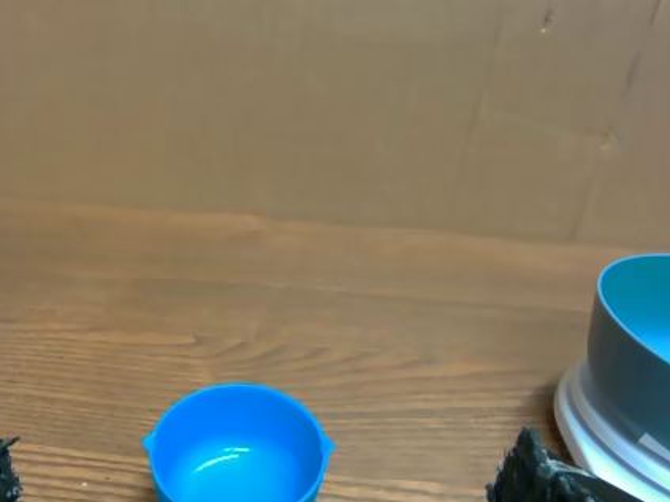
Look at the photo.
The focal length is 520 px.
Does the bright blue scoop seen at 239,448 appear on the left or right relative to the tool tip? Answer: left
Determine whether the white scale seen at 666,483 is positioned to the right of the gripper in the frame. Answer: yes
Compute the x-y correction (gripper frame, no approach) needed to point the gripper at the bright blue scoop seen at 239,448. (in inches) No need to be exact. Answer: left: 1 in, then down: 6 in
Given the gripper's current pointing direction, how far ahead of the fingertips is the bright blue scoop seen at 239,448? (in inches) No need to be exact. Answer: ~6 in
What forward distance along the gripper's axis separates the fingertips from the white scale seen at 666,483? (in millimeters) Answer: ~120 mm
